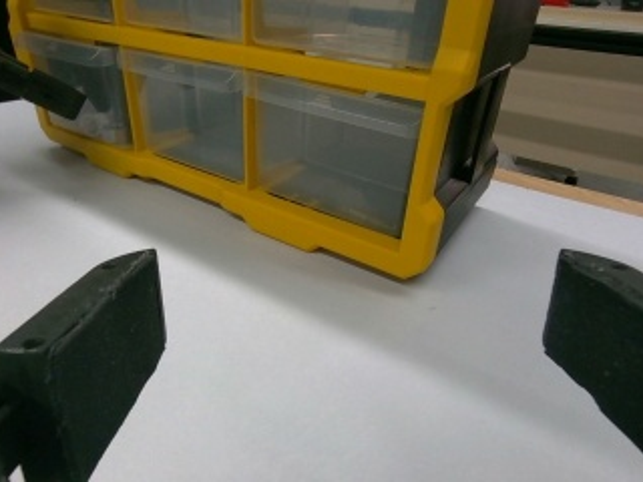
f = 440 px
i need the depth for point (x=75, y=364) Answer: 65 mm
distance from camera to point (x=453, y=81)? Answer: 198 mm
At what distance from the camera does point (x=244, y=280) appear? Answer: 262 mm
